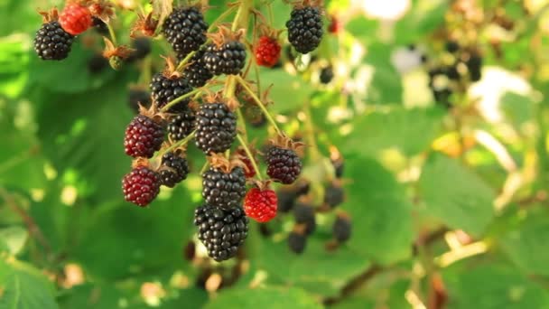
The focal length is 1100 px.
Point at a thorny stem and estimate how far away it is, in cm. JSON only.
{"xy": [259, 105], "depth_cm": 42.7}
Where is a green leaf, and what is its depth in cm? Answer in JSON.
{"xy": [377, 212], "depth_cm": 61.8}
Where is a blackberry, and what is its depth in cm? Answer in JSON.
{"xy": [221, 230], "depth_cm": 41.4}
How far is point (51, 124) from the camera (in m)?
0.67
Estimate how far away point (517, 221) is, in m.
0.69
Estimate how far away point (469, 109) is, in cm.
72.3
